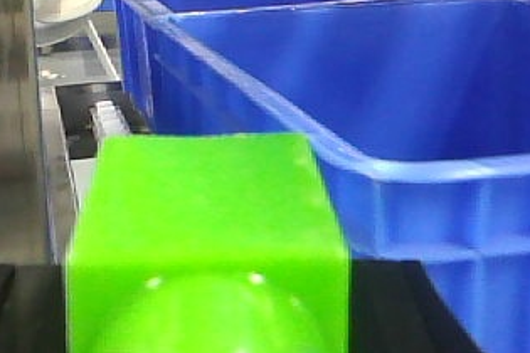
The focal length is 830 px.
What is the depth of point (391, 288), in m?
0.101
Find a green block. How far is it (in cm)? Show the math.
Location: (209, 259)
Opposite edges: (68, 331), (348, 326)
Size in the image = √((348 − 68)² + (331 − 326)²) = 280 px
Physical size ≈ 3.2 cm
Distance from the camera = focal length × physical size / size in the image = 830 × 3.2 / 280 = 9.5 cm
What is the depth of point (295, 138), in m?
0.121
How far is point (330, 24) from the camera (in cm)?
66.3
